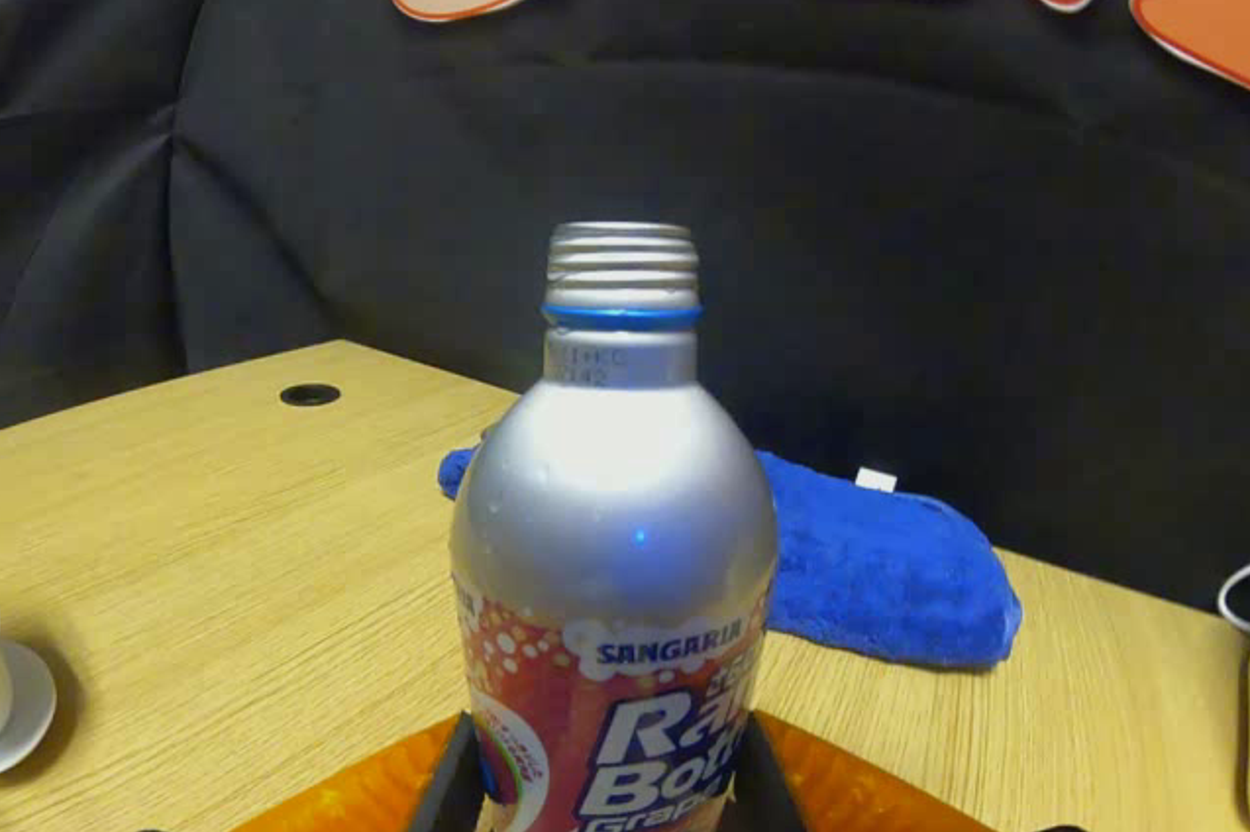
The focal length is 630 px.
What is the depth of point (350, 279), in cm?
52.9
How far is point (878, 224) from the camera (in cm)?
36.3
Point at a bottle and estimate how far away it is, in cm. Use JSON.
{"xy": [609, 534], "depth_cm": 8.5}
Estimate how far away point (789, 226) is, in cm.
39.5
